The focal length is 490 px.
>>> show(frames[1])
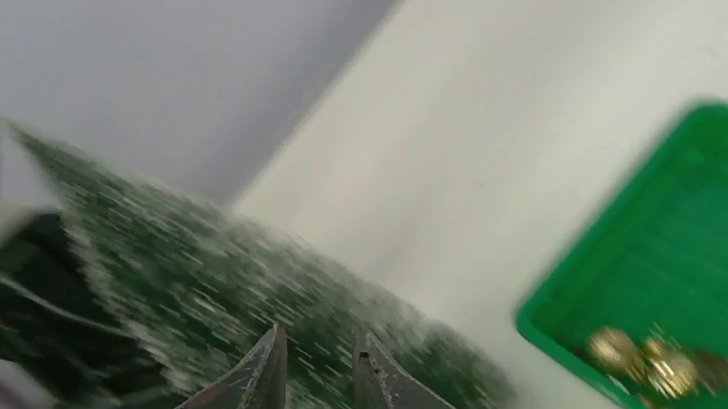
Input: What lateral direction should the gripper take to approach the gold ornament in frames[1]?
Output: right
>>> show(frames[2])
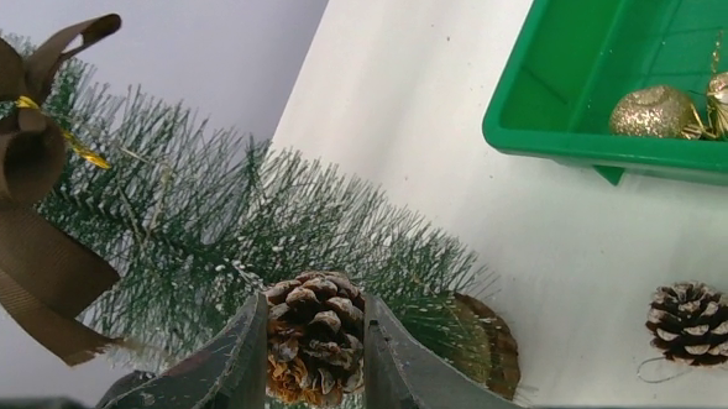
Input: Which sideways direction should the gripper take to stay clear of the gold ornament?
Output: left
